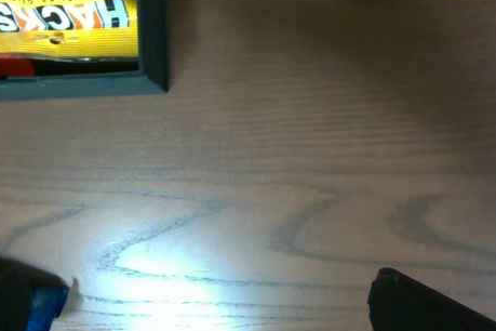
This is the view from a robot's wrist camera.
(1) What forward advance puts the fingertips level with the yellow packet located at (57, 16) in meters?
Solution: ~0.161 meters.
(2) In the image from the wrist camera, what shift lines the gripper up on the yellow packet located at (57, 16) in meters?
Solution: Left by 0.087 meters, up by 0.067 meters.
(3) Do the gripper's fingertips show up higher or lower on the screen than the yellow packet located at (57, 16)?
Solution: Lower.
